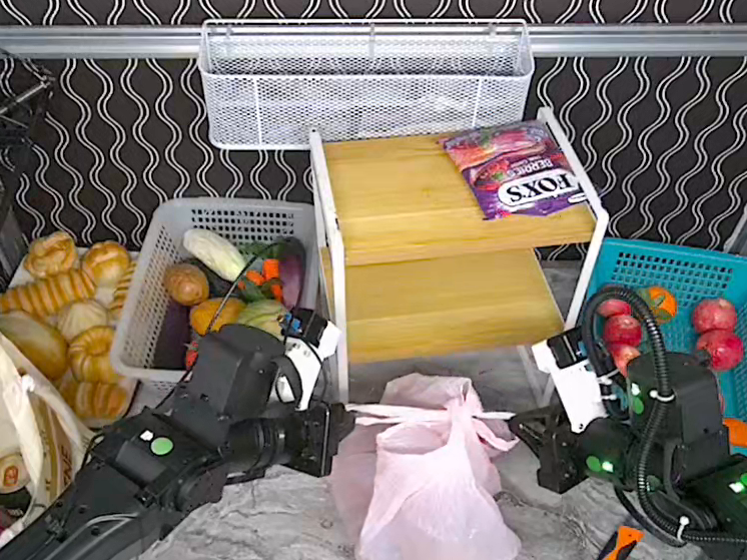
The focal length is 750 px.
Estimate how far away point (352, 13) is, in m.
0.95
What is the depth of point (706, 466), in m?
0.59
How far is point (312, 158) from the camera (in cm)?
85.5
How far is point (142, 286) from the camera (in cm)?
107.5
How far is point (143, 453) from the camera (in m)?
0.54
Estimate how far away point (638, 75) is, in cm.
101.7
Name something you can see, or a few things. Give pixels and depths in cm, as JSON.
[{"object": "purple Fox's candy bag", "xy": [514, 171], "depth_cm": 81.8}]
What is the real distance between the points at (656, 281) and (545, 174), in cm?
42.9
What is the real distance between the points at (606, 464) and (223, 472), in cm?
33.9
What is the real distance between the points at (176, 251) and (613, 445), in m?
0.76
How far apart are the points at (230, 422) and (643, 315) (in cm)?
32.5
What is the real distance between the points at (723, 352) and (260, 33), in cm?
77.3
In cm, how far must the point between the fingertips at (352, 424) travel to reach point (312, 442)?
10.5
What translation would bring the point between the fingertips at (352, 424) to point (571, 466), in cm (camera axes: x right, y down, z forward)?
20.4, 3.2, -6.6
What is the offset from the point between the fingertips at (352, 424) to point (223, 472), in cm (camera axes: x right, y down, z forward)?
-10.3, 1.6, -19.2
